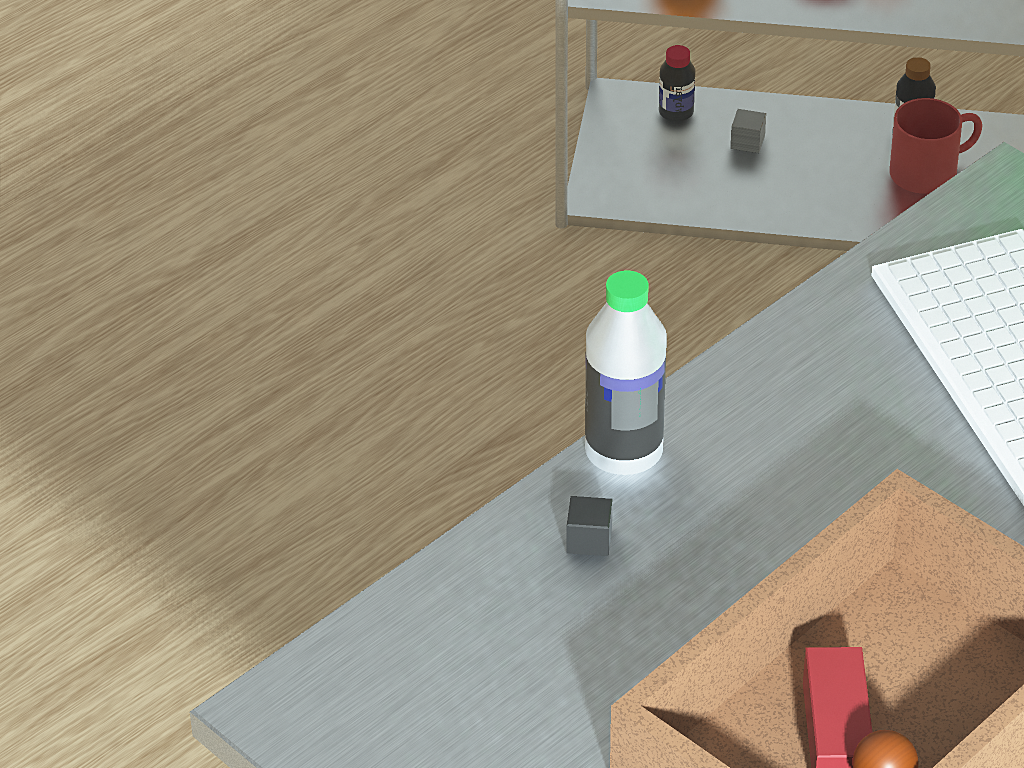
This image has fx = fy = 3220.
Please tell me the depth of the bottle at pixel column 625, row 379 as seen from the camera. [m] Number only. 2.31
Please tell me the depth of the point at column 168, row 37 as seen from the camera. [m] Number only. 4.25
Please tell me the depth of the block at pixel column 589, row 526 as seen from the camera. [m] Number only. 2.30
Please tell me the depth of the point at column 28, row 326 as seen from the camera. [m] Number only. 3.84
